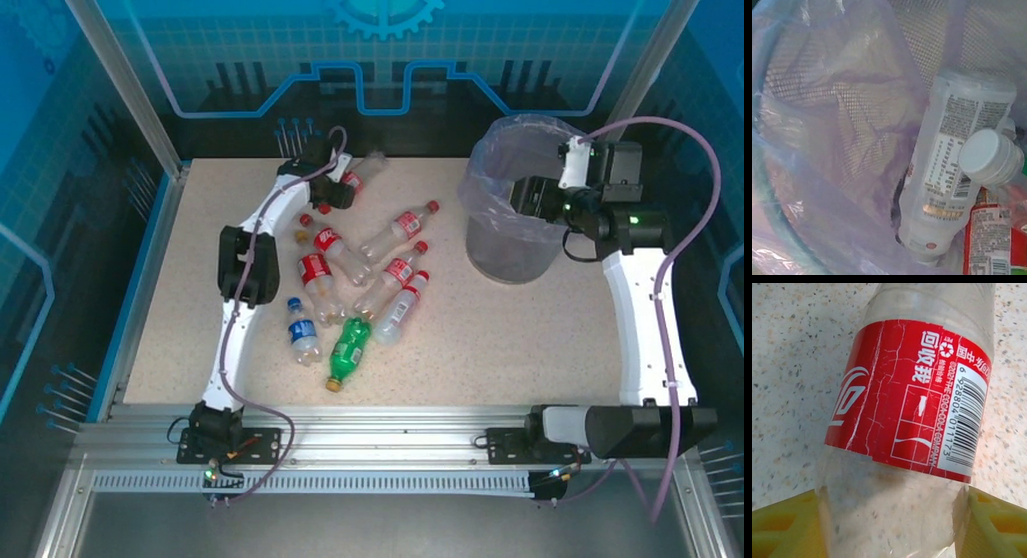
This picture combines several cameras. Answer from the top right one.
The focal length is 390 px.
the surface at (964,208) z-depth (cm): 34.9
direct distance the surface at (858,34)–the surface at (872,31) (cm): 1.2
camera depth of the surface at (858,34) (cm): 24.8
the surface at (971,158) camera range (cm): 30.1
